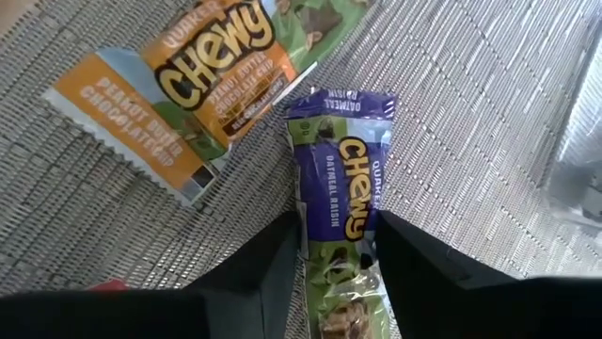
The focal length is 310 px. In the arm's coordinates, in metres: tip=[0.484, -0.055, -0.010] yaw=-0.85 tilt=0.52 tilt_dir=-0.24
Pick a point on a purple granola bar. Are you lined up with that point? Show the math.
Purple granola bar: at (340, 202)
Going straight down, the gripper lands at: (336, 222)
Gap right in the picture ≈ -0.009 m
Gap up in the picture ≈ 0.011 m
Picture right, in the arm's axes = (cos(yaw), sin(yaw)) = (cos(-0.85), sin(-0.85)) = (0.660, -0.751)
Picture up, in the arm's axes = (-sin(yaw), cos(yaw)) = (0.751, 0.660)
Move = gap right · picture right + gap up · picture up = -0.009 · (0.660, -0.751) + 0.011 · (0.751, 0.660) = (0.002, 0.014) m
Target = tip + move = (0.484, -0.055) + (0.002, 0.014) = (0.486, -0.041) m
Distance to move = √(0.002² + 0.014²) = 0.014 m
Lined up (within 0.02 m)? 0.014 < 0.02, so yes
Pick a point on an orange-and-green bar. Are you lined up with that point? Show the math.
Orange-and-green bar: at (188, 66)
Going straight down, the gripper lands at: (336, 222)
Gap right in the picture ≈ -0.049 m
Gap up in the picture ≈ 0.046 m
Picture right, in the arm's axes = (cos(yaw), sin(yaw)) = (cos(-0.85), sin(-0.85)) = (0.660, -0.751)
Picture up, in the arm's axes = (-sin(yaw), cos(yaw)) = (0.751, 0.660)
Move = gap right · picture right + gap up · picture up = -0.049 · (0.660, -0.751) + 0.046 · (0.751, 0.660) = (0.002, 0.067) m
Target = tip + move = (0.484, -0.055) + (0.002, 0.067) = (0.486, 0.012) m
Distance to move = √(0.002² + 0.067²) = 0.067 m
Lined up (within 0.02 m)? 0.067 ≥ 0.02, so no
